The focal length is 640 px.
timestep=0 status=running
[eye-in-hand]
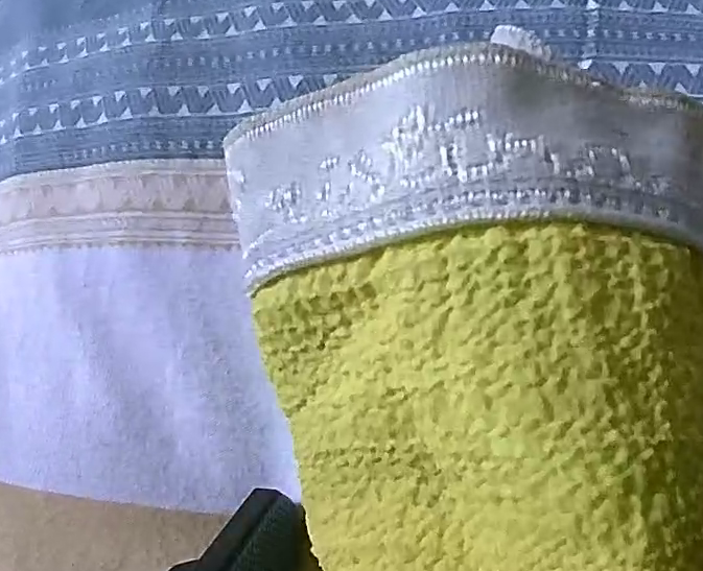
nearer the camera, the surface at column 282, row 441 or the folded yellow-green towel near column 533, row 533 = folded yellow-green towel near column 533, row 533
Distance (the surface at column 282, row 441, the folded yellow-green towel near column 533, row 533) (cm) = 5.9
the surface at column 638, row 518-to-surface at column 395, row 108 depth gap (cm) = 2.4
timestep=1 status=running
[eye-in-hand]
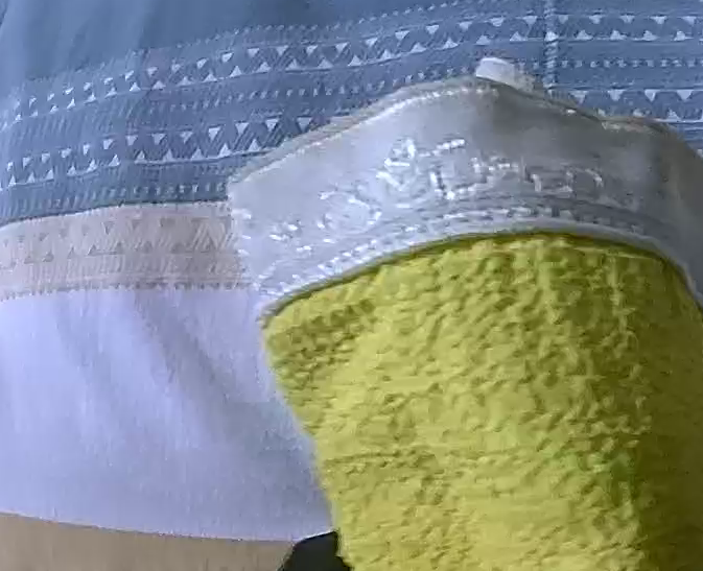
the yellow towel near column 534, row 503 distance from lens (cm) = 6.8
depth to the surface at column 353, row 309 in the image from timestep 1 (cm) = 8.3
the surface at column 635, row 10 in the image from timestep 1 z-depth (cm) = 14.0
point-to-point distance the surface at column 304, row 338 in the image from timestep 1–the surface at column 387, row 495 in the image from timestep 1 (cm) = 2.4
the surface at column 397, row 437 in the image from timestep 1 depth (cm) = 7.8
